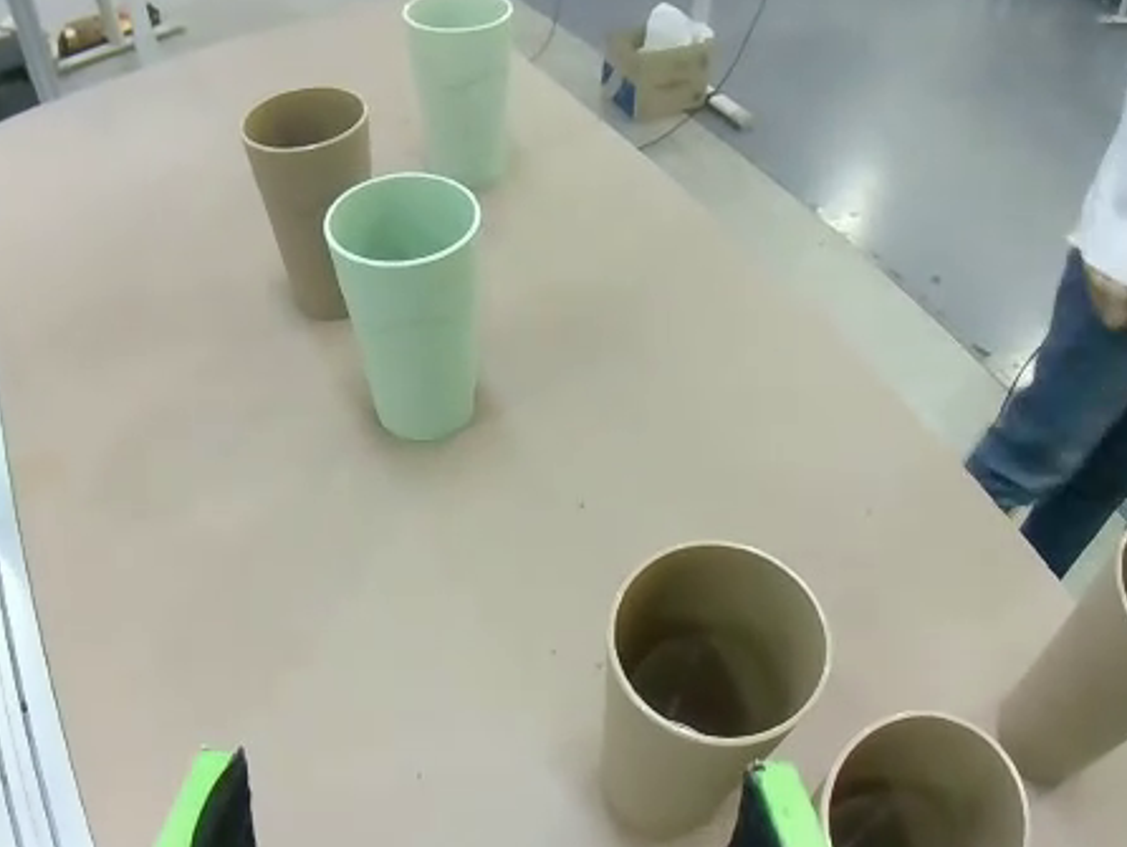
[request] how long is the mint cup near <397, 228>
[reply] Approx. 0.170 m
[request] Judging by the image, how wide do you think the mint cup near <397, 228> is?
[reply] Approx. 0.075 m
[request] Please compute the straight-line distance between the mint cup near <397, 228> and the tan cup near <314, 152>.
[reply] Approx. 0.078 m
